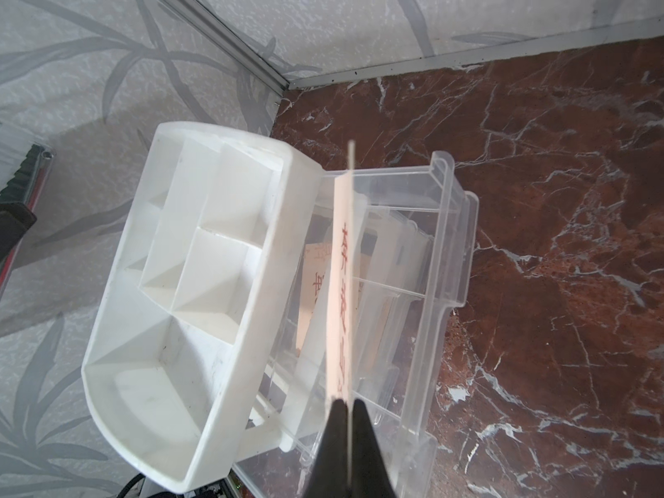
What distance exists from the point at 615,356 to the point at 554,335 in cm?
4.2

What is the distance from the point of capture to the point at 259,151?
0.650ft

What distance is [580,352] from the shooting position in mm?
238

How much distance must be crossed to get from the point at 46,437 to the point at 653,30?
1.096 meters

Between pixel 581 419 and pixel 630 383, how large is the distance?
0.156ft

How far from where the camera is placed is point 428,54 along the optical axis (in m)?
0.431

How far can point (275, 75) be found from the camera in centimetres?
66.6

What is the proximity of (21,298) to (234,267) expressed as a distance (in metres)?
0.538

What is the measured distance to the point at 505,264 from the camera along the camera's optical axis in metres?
0.291

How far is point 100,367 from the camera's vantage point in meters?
0.276

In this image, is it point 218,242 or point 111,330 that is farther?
point 111,330

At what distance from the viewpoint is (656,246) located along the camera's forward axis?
0.220 metres

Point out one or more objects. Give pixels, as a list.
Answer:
- pulled-out clear drawer [444, 241]

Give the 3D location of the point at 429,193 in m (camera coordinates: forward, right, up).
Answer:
(0.181, 0.064, 0.034)

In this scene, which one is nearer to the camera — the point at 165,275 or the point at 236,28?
the point at 165,275

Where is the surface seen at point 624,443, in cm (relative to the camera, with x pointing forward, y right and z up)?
(21.1, 23.5, -14.5)

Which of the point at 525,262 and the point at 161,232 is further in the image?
the point at 525,262

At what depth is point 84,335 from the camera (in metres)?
0.587
